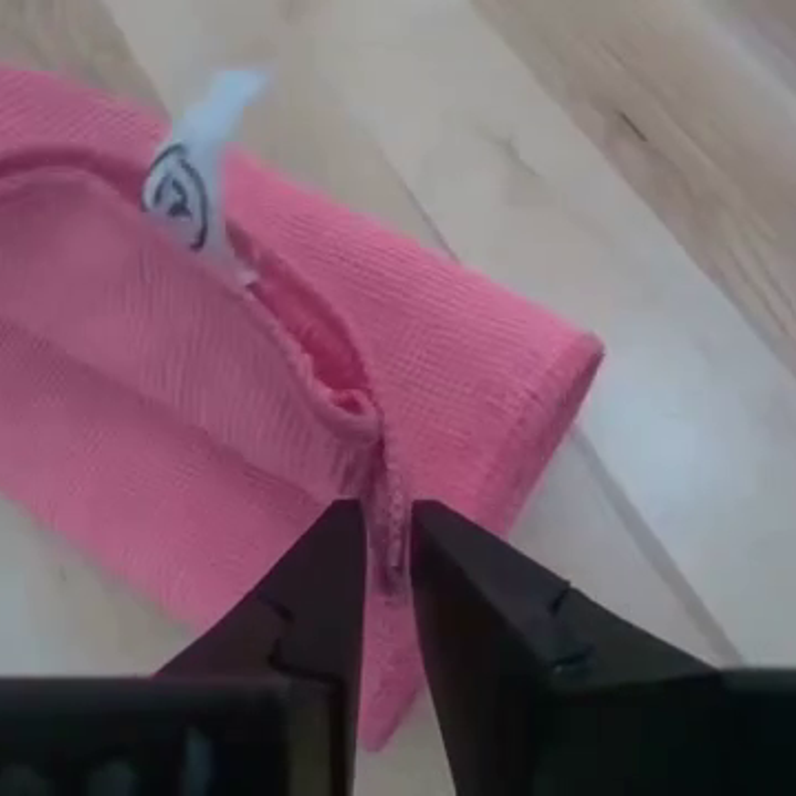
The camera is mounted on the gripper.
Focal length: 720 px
<question>To center the white tag on the gripper's axis, what sideways and vertical motion is required? Measure in cm. Answer in a sentence.</question>
<answer>To line the gripper up with the white tag, it should move 3.1 cm to the left and 4.5 cm up.</answer>
<question>Which way is the pink towel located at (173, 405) from the fingertips, left or right, and how far? Measure in cm. Answer in a sentence.</question>
<answer>The left/right displacement of the pink towel relative to the tool tip is 3.7 cm to the left.</answer>
<question>What's the along-axis gap between the gripper tips and the white tag? Measure in cm. Answer in a sentence.</question>
<answer>Along where the gripper points, the separation between its tips and the white tag is 2.1 cm.</answer>
<question>Along the gripper's forward direction, how far do the fingertips have left to the pink towel? Measure in cm. Answer in a sentence.</question>
<answer>The pink towel lies ahead of the gripper tips, along the gripper axis, by 2.8 cm.</answer>
